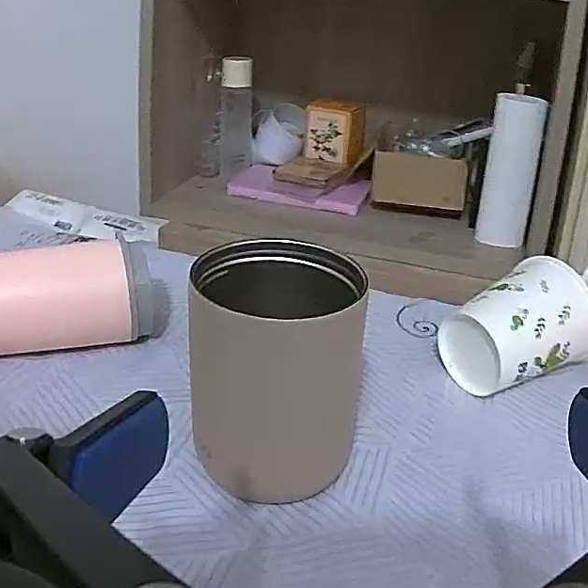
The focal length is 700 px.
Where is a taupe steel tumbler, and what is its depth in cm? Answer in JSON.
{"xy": [278, 368], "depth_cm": 27.0}
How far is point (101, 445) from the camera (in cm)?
10.8
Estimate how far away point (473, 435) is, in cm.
37.0
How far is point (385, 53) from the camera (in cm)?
99.7
